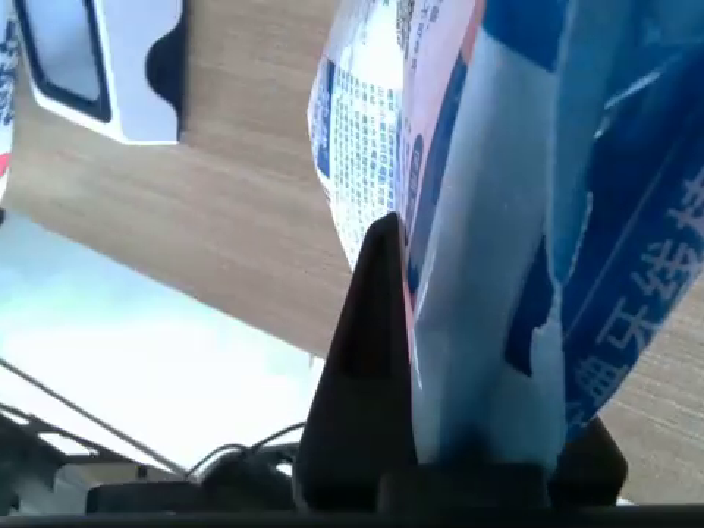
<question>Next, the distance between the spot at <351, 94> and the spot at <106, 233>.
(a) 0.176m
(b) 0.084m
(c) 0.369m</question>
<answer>c</answer>
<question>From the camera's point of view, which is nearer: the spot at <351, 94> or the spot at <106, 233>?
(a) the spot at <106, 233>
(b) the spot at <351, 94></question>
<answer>b</answer>
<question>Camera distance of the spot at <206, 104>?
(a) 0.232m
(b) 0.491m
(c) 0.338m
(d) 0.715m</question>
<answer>c</answer>
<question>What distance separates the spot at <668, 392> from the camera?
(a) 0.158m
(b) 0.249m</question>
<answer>b</answer>
